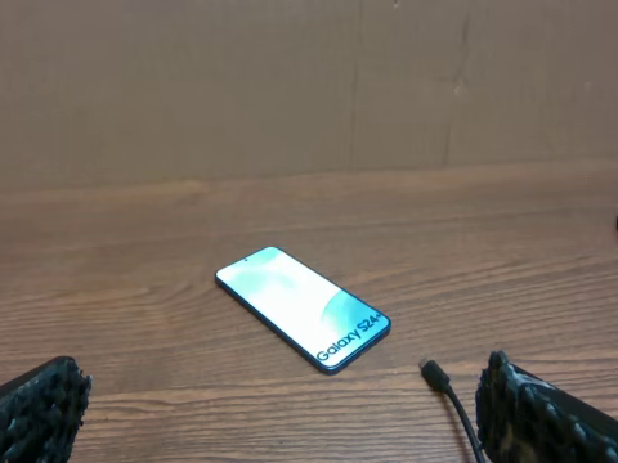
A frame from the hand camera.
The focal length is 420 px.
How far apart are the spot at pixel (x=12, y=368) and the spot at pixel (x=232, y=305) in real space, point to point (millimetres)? roughly 175 mm
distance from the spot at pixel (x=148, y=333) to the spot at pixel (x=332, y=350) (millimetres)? roughly 152 mm
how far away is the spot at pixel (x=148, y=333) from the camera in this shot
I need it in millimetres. Looks like 338 mm.
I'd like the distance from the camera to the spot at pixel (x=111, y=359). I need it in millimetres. Maybe 315 mm.
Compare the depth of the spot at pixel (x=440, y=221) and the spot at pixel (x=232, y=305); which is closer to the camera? The spot at pixel (x=232, y=305), I think.
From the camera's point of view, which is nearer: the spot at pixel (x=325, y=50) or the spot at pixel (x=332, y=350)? The nearer one is the spot at pixel (x=332, y=350).
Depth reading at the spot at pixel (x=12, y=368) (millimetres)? About 304 mm.
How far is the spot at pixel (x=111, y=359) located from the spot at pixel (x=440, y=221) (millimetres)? Just about 375 mm.
